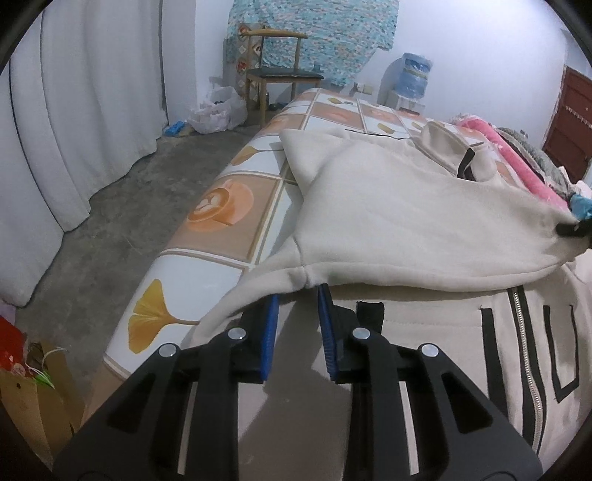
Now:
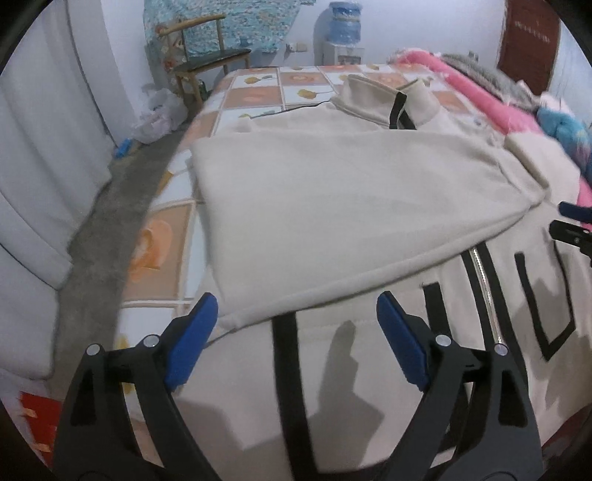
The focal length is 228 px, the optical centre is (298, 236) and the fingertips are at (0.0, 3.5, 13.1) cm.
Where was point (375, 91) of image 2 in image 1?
[450, 142]
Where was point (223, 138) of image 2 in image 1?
[317, 135]
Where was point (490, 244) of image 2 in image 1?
[526, 291]
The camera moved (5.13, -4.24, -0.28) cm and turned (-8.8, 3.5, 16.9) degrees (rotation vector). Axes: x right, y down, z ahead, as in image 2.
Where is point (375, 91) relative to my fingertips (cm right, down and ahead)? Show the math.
In image 1: (450, 142)
Lens distortion: too large to triangulate
Estimated depth ≈ 24.2 cm
Right of the camera ≈ 10.1 cm
Down from the camera ≈ -18.9 cm
Offset = (right, down, depth) − fingertips = (10.1, -18.9, 24.2) − (0.0, 3.5, 13.1) = (10.1, -22.4, 11.1) cm
Would closing now pinch that exact spot? no
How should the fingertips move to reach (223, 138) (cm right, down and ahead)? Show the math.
In image 1: (317, 135)
Lens distortion: significant, but it mostly cancels in the depth
With the camera's turn undone = (317, 135) rotated by (8.8, -3.5, -16.9) degrees = (266, 91)
Parallax in y = 91 − 138 = -47 px
Pixels from centre = 91 − 236 = -145 px
Depth = (focal length × move down − pixels from centre × move ahead) ÷ parallax = (228 × (-4.24) − (-145) × (-0.28)) ÷ (-47) = (-966.72 − 40.6) ÷ (-47) = -1007.32 ÷ (-47) = 21.4 cm
Right of the camera ≈ -7.8 cm
Down from the camera ≈ -10.3 cm
Offset = (right, down, depth) − fingertips = (-7.8, -10.3, 21.4) − (0.0, 3.5, 13.1) = (-7.8, -13.8, 8.3) cm
Would closing now pinch that exact spot? no
